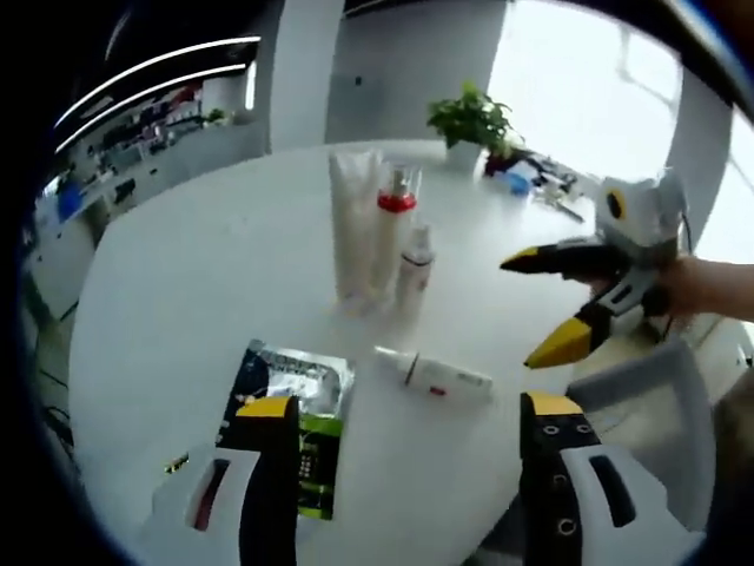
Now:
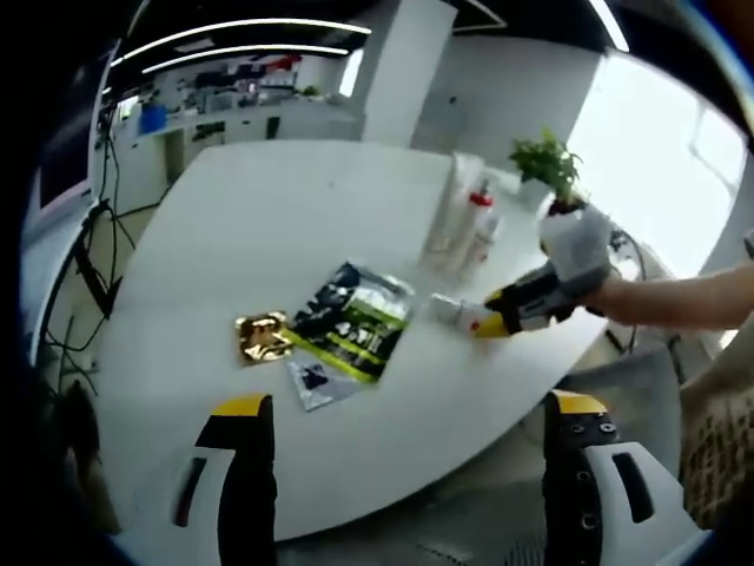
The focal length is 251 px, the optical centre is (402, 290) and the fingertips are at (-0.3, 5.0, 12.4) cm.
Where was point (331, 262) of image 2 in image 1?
[237, 354]
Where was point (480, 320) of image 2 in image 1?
[438, 385]
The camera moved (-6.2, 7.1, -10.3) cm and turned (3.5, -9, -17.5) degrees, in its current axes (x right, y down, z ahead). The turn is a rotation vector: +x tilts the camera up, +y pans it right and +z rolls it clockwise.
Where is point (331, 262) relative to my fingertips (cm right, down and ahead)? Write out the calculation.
Same point in image 1: (237, 354)
Lens distortion: too large to triangulate
Depth by eye: about 34.7 cm
Right of the camera: about -10.1 cm
Down from the camera: about -4.0 cm
Offset = (right, down, depth) - fingertips = (-10.1, -4.0, 34.7) - (-0.3, 5.0, 12.4) = (-9.8, -9.0, 22.3) cm
Between the fingers? no
